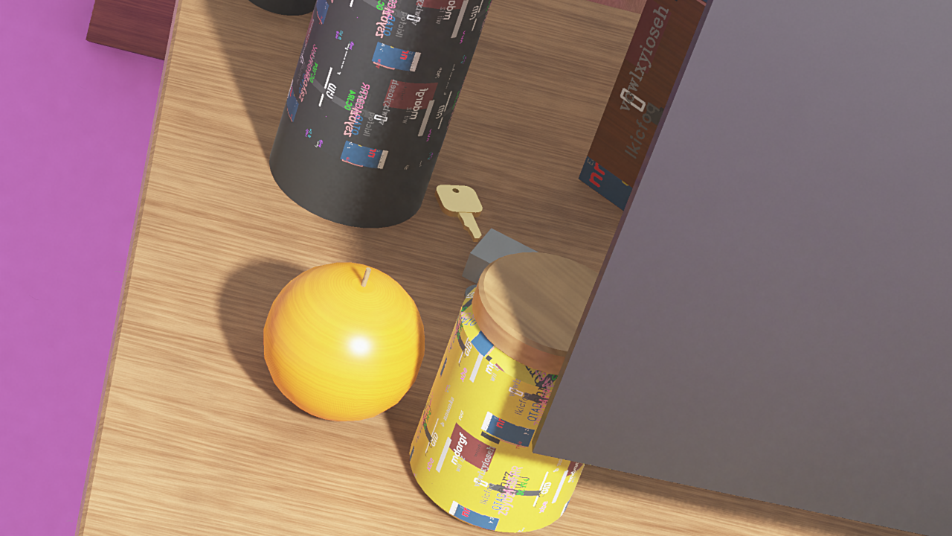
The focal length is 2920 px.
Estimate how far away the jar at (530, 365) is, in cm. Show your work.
Real size: about 13.6 cm
Edge pixels: (472, 525), (569, 259)
Size in pixels = sqrt((569 - 472)^2 + (525 - 259)^2) = 283 px
Distance = focal length * real size / size in pixels = 2920 * 13.6 / 283 = 140.3 cm
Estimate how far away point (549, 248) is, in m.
1.614
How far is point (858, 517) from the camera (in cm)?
135.8
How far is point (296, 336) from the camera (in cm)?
140.6
